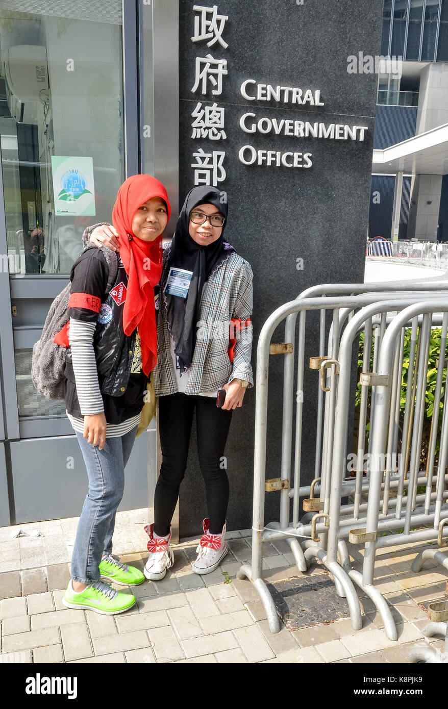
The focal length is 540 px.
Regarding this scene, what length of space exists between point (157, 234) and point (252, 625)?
6.35ft

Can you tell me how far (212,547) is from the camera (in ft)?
10.3

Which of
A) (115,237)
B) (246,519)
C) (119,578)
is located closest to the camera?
(115,237)

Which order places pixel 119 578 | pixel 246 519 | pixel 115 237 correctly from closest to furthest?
pixel 115 237 → pixel 119 578 → pixel 246 519

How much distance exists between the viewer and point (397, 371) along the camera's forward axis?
3.00 m

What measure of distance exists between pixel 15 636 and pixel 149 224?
2.01 m

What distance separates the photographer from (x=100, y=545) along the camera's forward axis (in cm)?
269

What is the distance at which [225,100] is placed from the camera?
9.96 feet

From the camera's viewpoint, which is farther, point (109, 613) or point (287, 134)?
point (287, 134)

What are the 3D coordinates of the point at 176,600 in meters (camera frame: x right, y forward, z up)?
(-0.25, 2.85, -1.28)

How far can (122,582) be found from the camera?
2961 mm

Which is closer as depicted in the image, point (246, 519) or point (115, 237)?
point (115, 237)

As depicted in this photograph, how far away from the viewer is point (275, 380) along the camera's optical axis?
136 inches

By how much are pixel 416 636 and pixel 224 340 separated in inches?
67.2

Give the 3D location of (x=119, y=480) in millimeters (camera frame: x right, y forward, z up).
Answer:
(-503, 2627, -609)

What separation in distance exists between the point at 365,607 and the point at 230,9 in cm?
326

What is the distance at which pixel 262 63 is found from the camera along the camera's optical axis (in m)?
3.07

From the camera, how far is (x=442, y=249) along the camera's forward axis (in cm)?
2038

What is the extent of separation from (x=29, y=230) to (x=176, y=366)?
4.43 feet

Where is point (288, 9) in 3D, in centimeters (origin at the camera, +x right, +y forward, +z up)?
(36, 307, 195)

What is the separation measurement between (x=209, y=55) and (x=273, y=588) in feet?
9.57

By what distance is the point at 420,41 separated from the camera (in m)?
32.6

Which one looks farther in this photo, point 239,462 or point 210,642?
point 239,462
